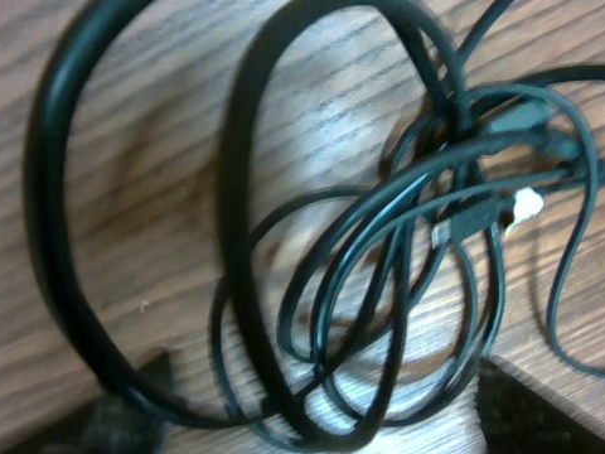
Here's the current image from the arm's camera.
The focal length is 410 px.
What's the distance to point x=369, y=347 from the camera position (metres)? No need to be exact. Point x=369, y=347 sits about 0.16 m away.
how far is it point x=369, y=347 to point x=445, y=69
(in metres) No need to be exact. Looks like 0.10 m.
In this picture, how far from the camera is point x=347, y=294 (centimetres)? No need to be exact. About 15 cm from the camera.
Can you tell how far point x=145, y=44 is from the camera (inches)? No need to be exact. About 5 in from the camera.
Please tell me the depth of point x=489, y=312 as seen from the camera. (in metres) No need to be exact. It's 0.16 m away.
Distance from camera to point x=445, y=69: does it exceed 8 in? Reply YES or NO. NO
